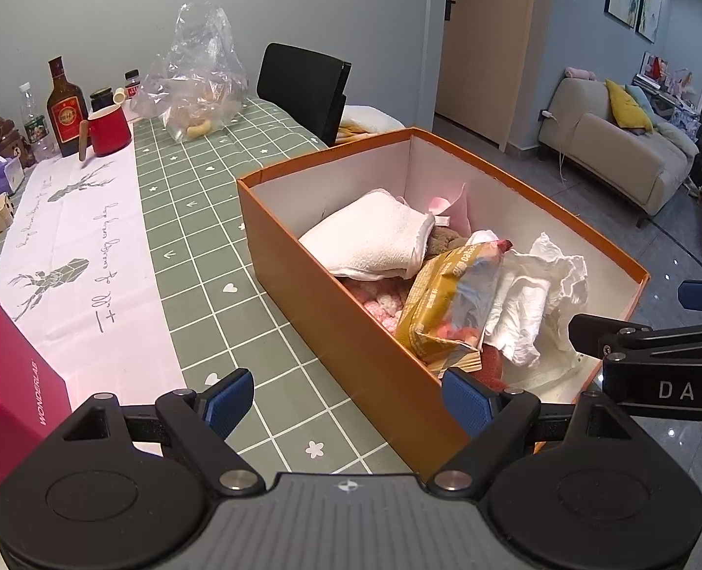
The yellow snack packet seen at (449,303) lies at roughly 229 mm from the camera.
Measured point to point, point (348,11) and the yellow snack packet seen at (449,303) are 1186 mm apart.
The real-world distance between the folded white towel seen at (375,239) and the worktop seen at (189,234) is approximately 260 mm.
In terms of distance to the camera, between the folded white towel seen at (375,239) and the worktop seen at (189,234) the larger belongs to the worktop.
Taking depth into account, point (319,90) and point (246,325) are 520 mm apart.
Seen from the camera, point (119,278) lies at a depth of 370 mm.
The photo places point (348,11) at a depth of 972 mm.
